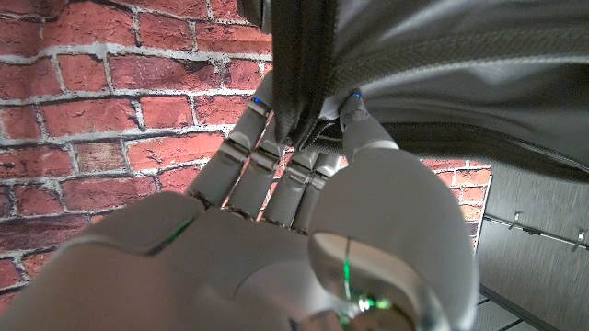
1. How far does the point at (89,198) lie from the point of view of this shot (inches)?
16.2 inches or so.
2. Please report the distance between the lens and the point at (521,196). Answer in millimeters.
Roughly 1532 millimeters.
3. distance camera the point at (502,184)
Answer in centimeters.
Looks like 164.1 centimeters.
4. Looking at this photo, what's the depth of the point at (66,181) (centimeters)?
Maybe 40.3 centimeters.
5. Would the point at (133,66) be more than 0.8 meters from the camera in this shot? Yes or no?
No.
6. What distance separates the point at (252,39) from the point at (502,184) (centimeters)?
About 213.0 centimeters.
